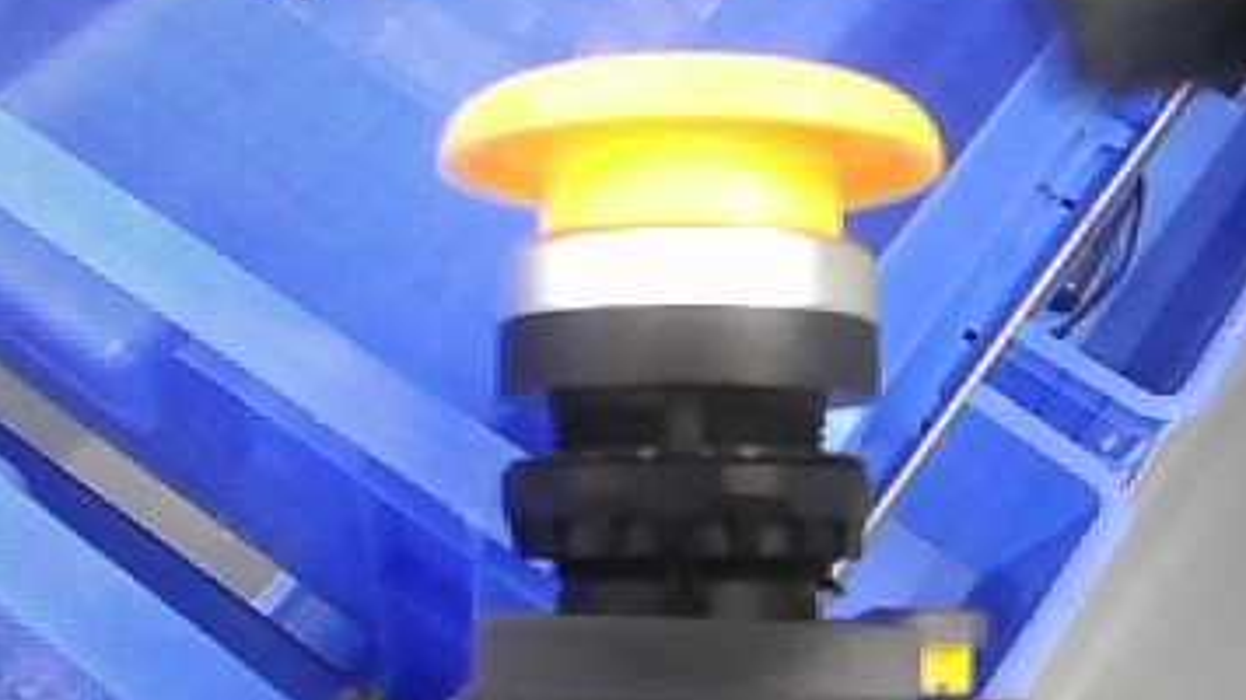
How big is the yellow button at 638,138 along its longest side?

around 1.4 in

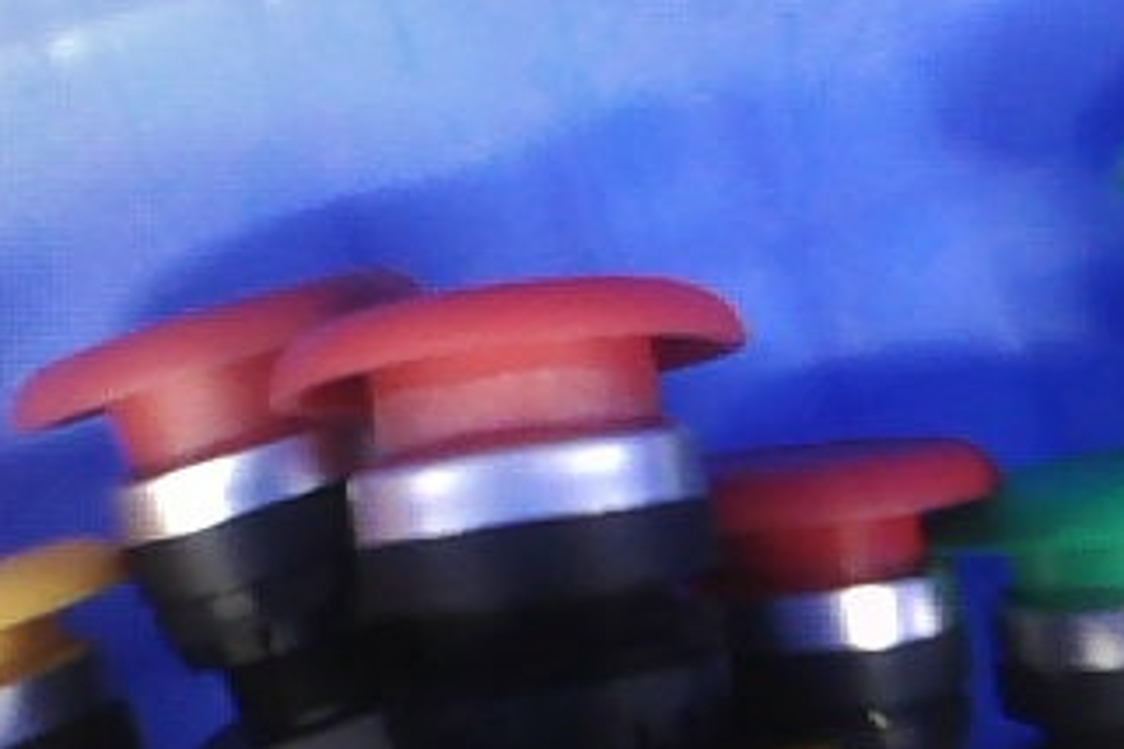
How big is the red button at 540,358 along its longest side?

around 1.5 in

